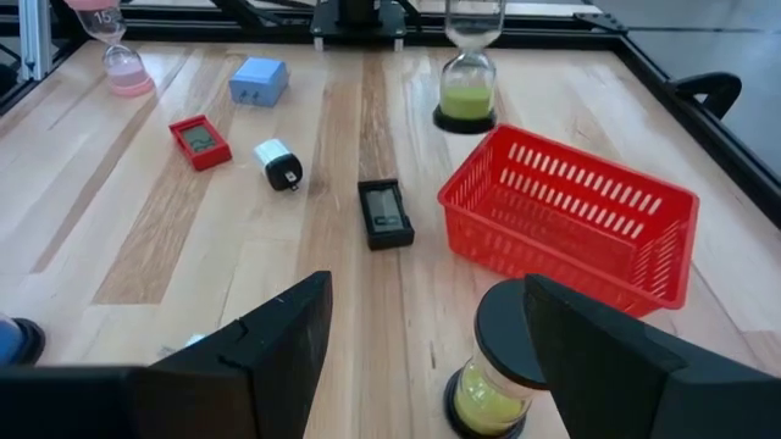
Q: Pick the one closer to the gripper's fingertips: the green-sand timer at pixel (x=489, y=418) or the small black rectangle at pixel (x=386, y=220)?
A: green-sand timer
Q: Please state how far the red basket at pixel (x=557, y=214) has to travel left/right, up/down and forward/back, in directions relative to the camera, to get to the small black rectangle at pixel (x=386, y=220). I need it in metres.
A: 0.145 to the left, 0.005 down, 0.027 back
